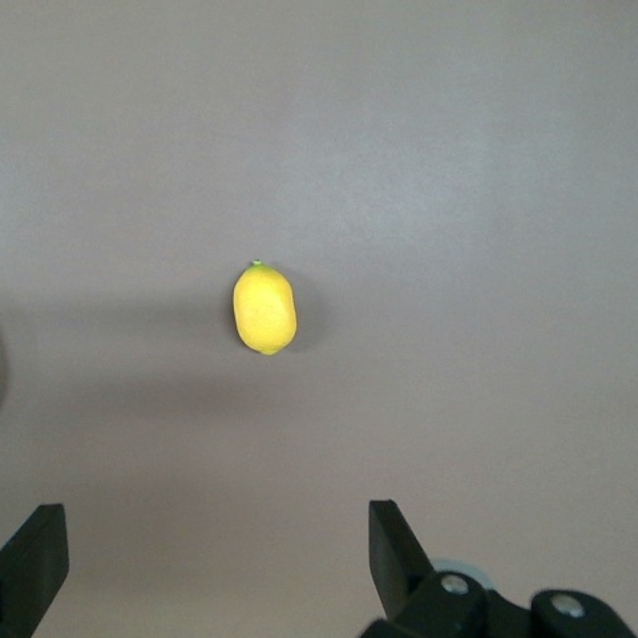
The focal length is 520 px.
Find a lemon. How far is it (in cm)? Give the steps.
Pixel: (263, 298)
Opposite edges: (256, 261), (272, 354)
Span in the image = sqrt((272 - 256)^2 + (354 - 261)^2) = 94 px
True span ≈ 9.1 cm
Depth = focal length * true span / span in the image = 520 * 9.1 / 94 = 50.3 cm
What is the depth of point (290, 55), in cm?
50.1
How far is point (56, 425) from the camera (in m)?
0.577
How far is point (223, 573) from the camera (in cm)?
58.6
